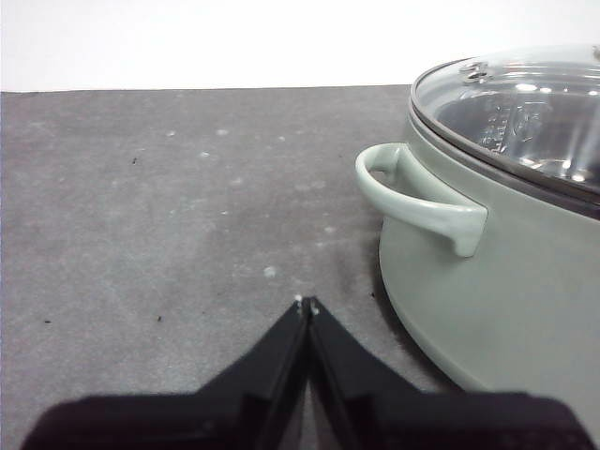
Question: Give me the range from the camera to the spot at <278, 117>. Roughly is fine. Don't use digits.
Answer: Six hundred eleven millimetres.

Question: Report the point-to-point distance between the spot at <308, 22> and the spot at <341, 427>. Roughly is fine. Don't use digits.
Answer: Seven hundred twenty-one millimetres.

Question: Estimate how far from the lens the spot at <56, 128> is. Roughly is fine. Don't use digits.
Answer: Five hundred sixty-three millimetres.

